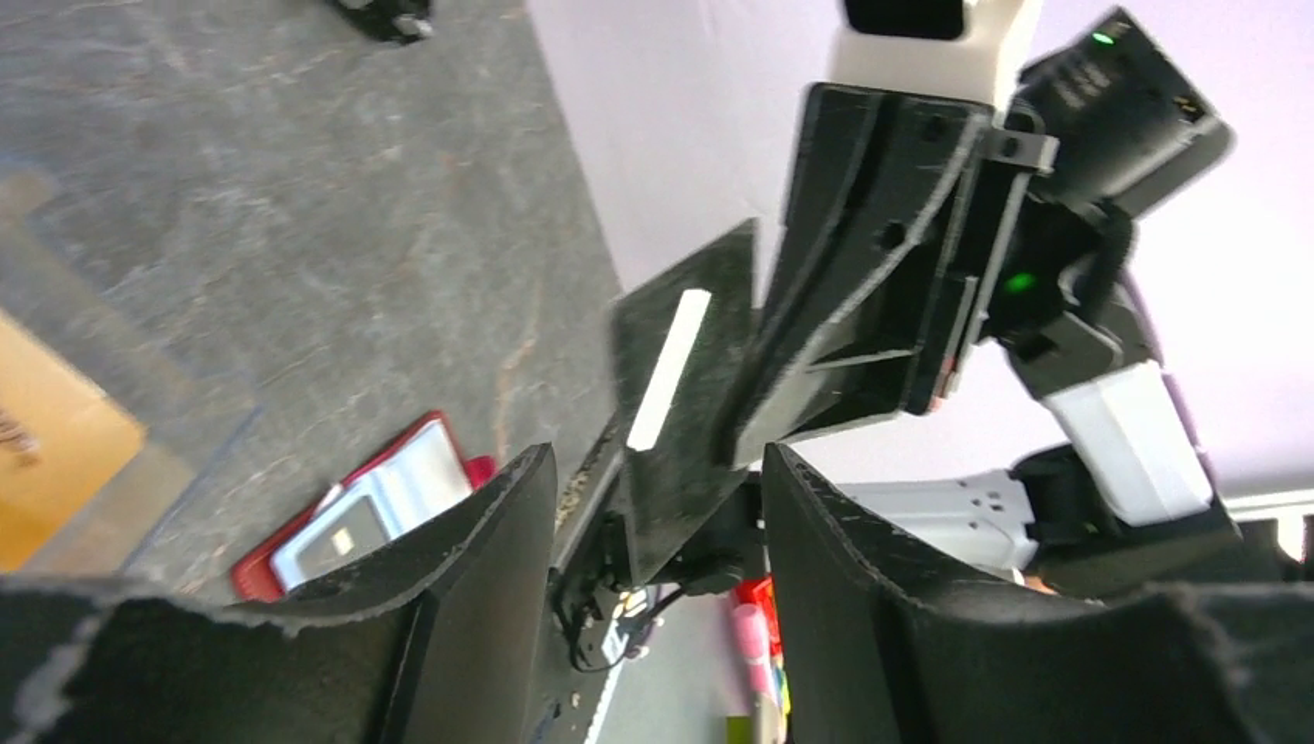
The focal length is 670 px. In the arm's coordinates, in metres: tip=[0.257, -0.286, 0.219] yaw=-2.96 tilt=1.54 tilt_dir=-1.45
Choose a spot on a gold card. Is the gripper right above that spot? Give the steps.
Gold card: at (70, 437)
Going straight down, the gripper lands at: (62, 582)
Offset right in the image ≈ -0.027 m
Offset up in the image ≈ 0.034 m
Image right, in the arm's axes = (cos(yaw), sin(yaw)) = (cos(-2.96), sin(-2.96)) = (-0.984, -0.181)
Image up, in the arm's axes = (-sin(yaw), cos(yaw)) = (0.181, -0.984)
Move = offset right · image right + offset up · image up = -0.027 · (-0.984, -0.181) + 0.034 · (0.181, -0.984) = (0.033, -0.029) m
New position = tip + move = (0.257, -0.286) + (0.033, -0.029) = (0.290, -0.315) m
Length of the move = √(0.033² + (-0.029)²) = 0.044 m
Lined up (within 0.02 m)? 0.044 ≥ 0.02, so no
